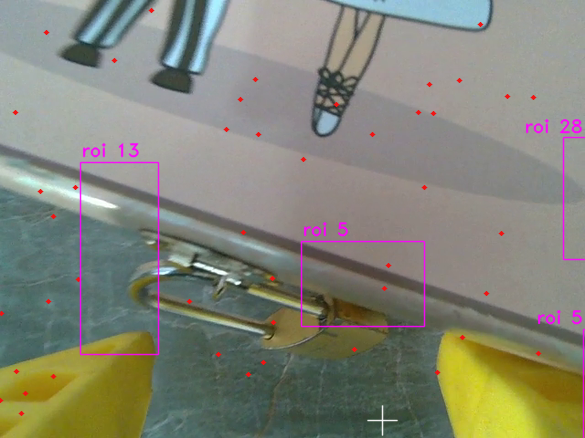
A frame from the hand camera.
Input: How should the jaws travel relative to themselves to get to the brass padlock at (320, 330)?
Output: 0.6 centimeters to the right, then 0.6 centimeters up, then 0.1 centimeters forward
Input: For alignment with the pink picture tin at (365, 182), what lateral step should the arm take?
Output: 1.0 centimeters to the right
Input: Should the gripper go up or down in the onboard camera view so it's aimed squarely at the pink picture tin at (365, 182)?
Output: up
